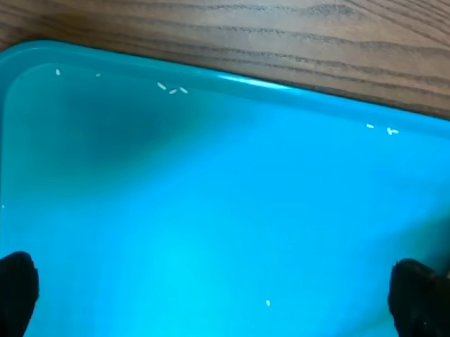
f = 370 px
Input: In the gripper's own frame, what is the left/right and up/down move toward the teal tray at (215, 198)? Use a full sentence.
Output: Move the gripper 0.1 cm to the right and 8.4 cm down.
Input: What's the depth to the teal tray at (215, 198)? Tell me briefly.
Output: It's roughly 27.1 cm from the lens.
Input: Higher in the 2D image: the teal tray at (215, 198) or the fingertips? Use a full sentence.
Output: The teal tray at (215, 198) is higher in the 2D image.
